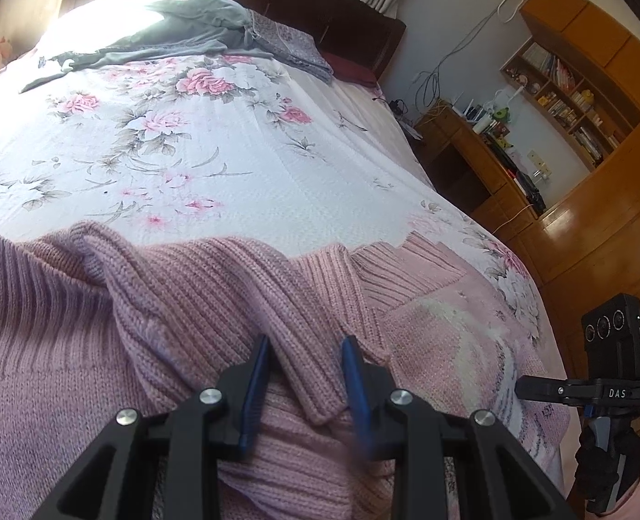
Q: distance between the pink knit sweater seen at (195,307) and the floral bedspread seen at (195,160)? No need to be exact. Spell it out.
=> Thirty-seven centimetres
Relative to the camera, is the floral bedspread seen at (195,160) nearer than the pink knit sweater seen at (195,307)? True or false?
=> False
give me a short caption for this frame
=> Black gripper jaws over a pink knit garment on a floral bed.
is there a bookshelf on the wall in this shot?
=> Yes, at upper right.
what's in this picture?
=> A bedroom with a flower-patterned bed, a pink knit garment in front of black gripper jaws, and wooden furniture with shelves on the right.
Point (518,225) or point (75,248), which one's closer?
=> Point (75,248)
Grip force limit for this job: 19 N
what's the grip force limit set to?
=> The grip force limit is 19 N.
